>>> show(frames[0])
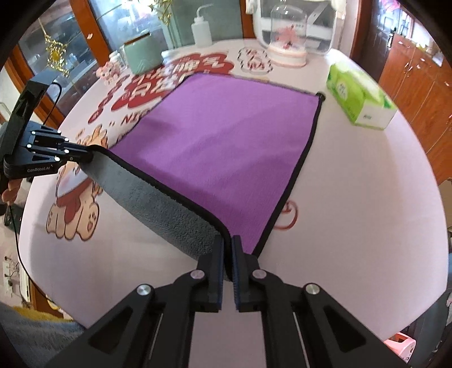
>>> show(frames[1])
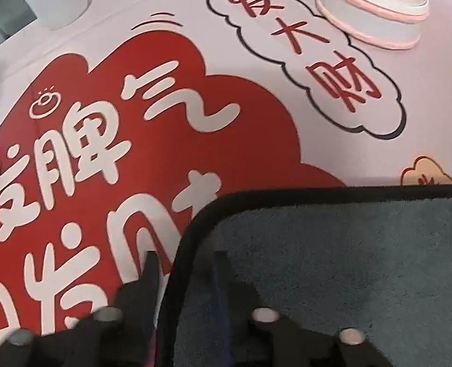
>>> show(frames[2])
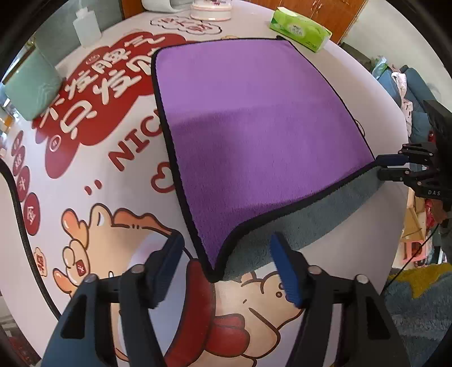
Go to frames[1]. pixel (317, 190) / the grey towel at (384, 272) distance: 5.4 cm
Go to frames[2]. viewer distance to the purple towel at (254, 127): 17.9 cm
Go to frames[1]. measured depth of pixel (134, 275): 14.1 cm
